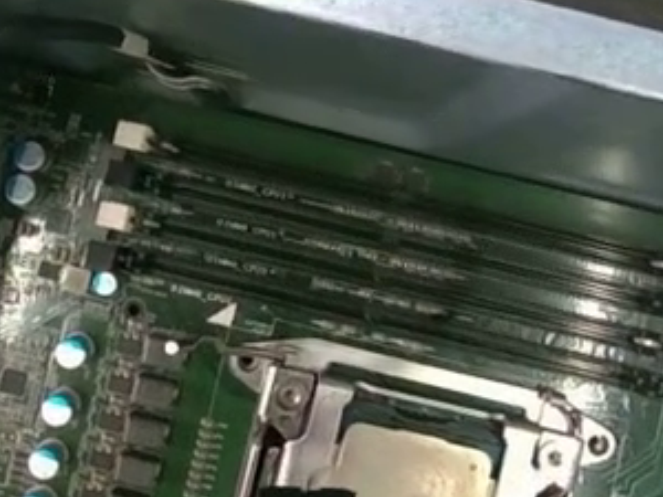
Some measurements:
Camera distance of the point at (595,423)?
About 24 cm.

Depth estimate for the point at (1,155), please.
That's 22 cm.

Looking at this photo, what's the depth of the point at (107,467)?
The point at (107,467) sits about 23 cm away.

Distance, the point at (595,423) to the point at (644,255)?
About 5 cm.

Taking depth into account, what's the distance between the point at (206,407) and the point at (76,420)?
They're about 3 cm apart.

